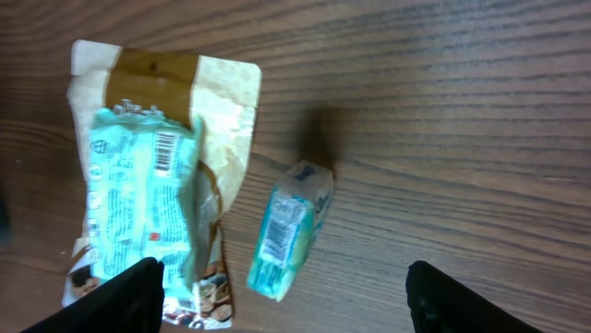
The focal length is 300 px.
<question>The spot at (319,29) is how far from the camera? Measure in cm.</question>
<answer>The depth is 17.5 cm.</answer>
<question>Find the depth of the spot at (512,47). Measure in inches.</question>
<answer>That's 5.9 in.</answer>
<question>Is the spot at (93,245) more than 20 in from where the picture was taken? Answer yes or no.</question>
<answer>no</answer>
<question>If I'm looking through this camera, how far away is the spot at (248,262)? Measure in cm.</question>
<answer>24.5 cm from the camera.</answer>
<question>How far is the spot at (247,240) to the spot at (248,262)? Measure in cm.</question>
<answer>Looks like 2.0 cm.</answer>
